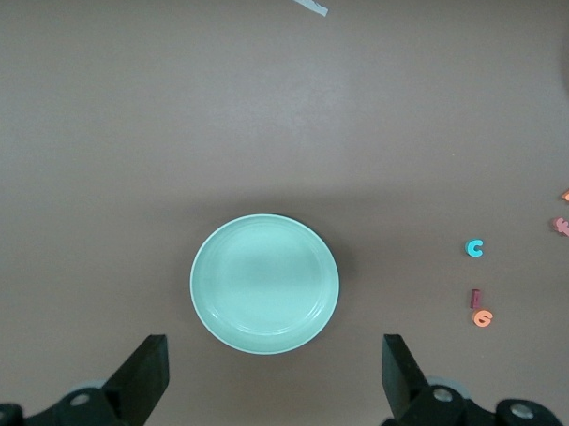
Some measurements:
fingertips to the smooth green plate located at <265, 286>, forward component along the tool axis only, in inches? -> 13.1
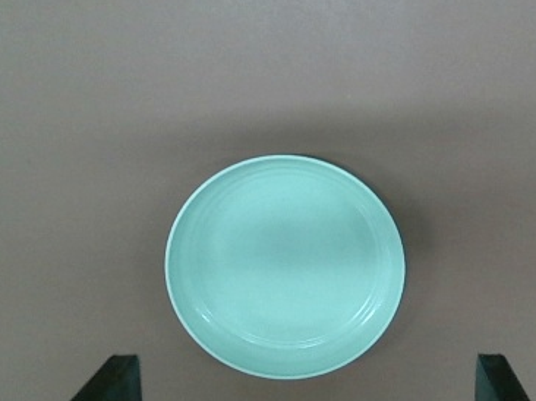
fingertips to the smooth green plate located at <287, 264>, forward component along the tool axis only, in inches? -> 12.6
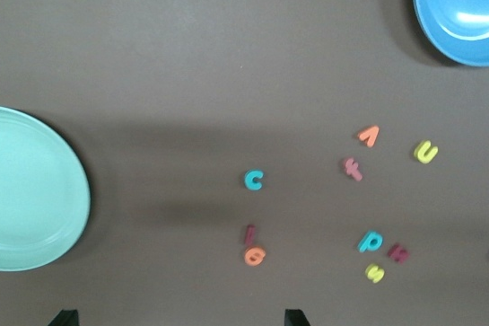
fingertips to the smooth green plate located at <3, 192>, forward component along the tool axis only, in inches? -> 9.8
